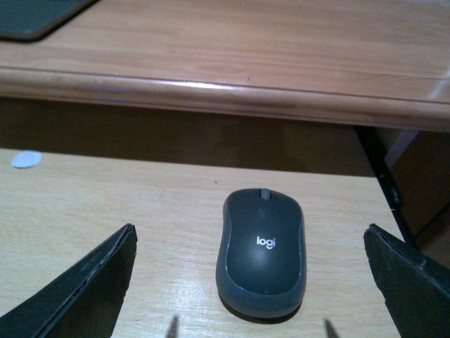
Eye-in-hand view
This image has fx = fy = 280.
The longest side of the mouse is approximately 3 inches.
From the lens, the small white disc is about 10 inches away.
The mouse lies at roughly 7 inches from the camera.
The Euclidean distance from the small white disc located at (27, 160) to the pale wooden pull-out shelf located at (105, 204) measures 4 inches.
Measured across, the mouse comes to 2 inches.
